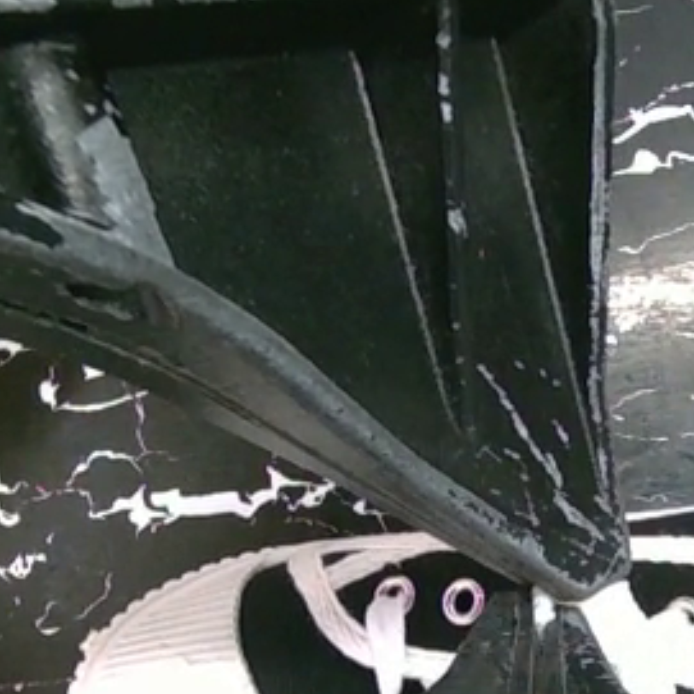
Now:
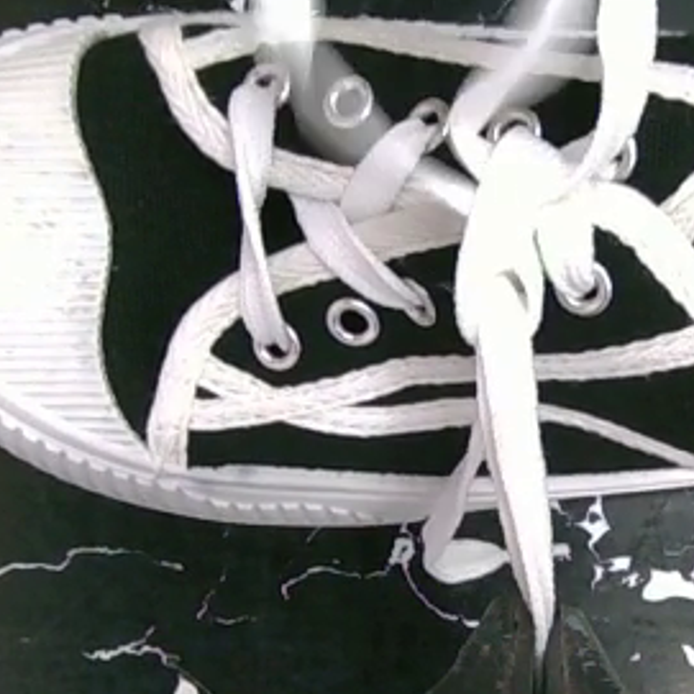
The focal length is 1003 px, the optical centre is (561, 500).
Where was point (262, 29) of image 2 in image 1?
[384, 550]
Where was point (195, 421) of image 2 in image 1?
out of view
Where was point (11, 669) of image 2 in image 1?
out of view
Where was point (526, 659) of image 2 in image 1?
on the gripper
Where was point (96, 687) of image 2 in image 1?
out of view
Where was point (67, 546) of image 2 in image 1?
out of view
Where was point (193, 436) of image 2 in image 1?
out of view
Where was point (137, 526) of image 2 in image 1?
out of view
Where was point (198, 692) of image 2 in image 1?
out of view
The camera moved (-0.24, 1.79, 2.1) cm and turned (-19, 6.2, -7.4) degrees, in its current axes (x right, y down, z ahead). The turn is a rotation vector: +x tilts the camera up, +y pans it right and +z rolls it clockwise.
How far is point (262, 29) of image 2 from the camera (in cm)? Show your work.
In image 1: (384, 550)
Lens distortion: small
Corrected for the turn = (384, 550) rotated by (19, -6.2, 7.4) degrees = (275, 174)
Disparity in y = 174 − 29 = 145 px
Pixels from centre = 174 − 500 = -326 px
Depth = (focal length × move down − pixels from centre × move ahead) / disparity = (1003 × 1.79 − (-326) × 2.1) / 145 = (1795.37 − (-684.6)) / 145 = 2479.97 / 145 = 17.1 cm
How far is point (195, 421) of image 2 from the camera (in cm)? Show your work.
In image 1: out of view, so can't triangulate
Depth ≈ 17.9 cm
